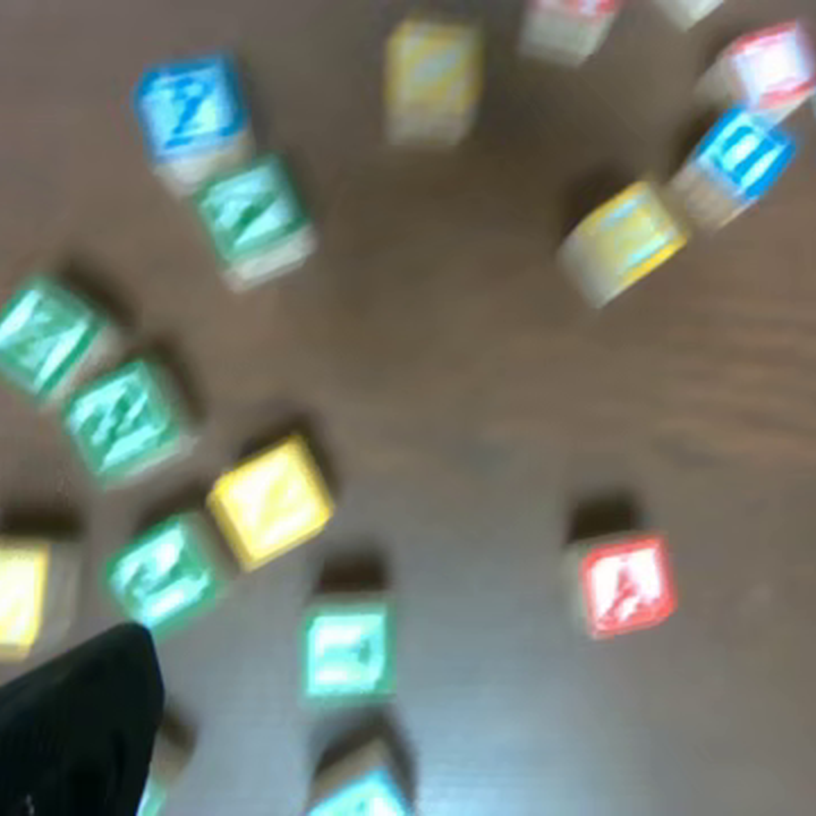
the small cube seen at (3, 604) side relative to gripper (left/right) - Left
finger-to-green block seen at (39, 338) gap - 22 cm
